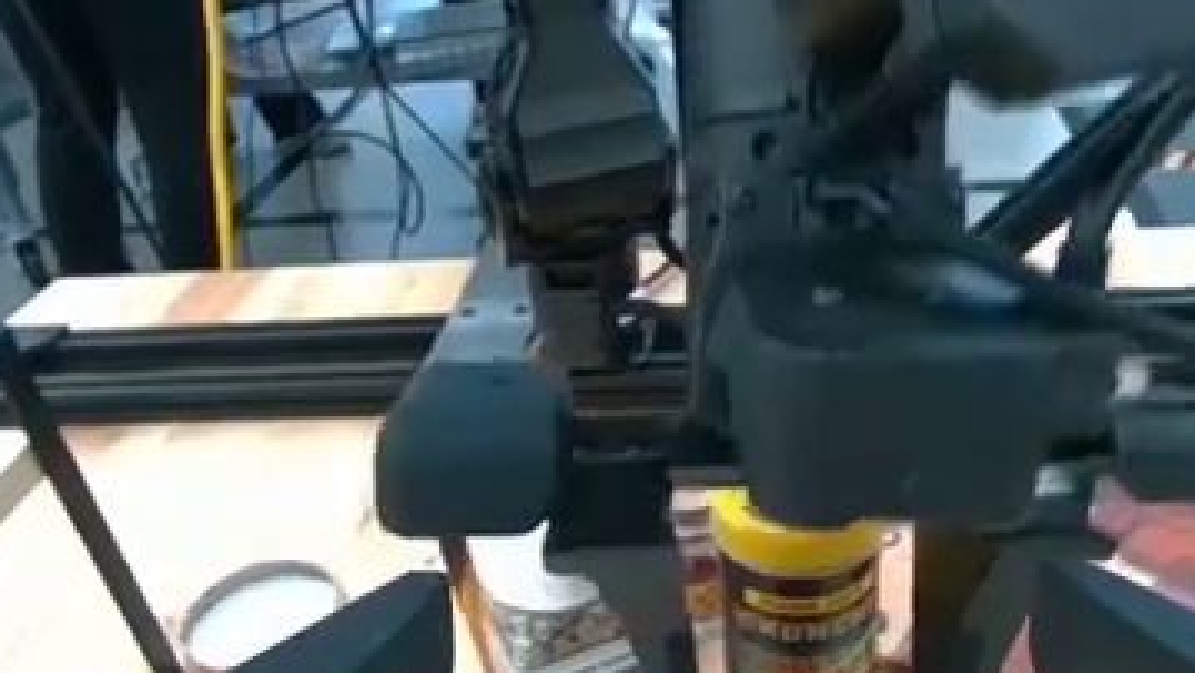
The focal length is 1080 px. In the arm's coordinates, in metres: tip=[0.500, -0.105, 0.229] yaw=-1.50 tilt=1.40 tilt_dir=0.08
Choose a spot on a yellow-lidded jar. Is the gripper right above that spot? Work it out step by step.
Yellow-lidded jar: pixel (797, 574)
Going straight down, the gripper lands: below the image
Error right in the image ≈ 0.017 m
Error up in the image ≈ 0.153 m
Image right, in the arm's axes = (cos(yaw), sin(yaw)) = (cos(-1.50), sin(-1.50)) = (0.071, -0.997)
Image up, in the arm's axes = (-sin(yaw), cos(yaw)) = (0.997, 0.071)
Move = error right × image right + error up × image up = 0.017 × (0.071, -0.997) + 0.153 × (0.997, 0.071) = (0.154, -0.006) m
New position = tip + move = (0.500, -0.105) + (0.154, -0.006) = (0.654, -0.111) m
Distance to move = √(0.154² + (-0.006)²) = 0.154 m
Lined up (within 0.02 m)? 0.154 ≥ 0.02, so no
